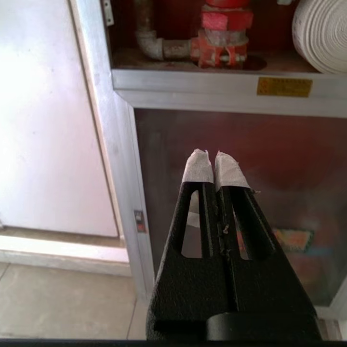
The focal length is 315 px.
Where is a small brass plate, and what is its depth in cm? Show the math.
Position in the image: (285, 86)
Opposite edges: (257, 85), (311, 88)
Apparent size = sqrt((311 - 257)**2 + (88 - 85)**2) = 54 px
Physical size ~ 9.5 cm
Distance from the camera = focal length * physical size / apparent size = 315 * 9.5 / 54 = 55.4 cm
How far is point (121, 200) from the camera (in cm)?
79.5
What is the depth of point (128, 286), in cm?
131.2
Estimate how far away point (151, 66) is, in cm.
60.3
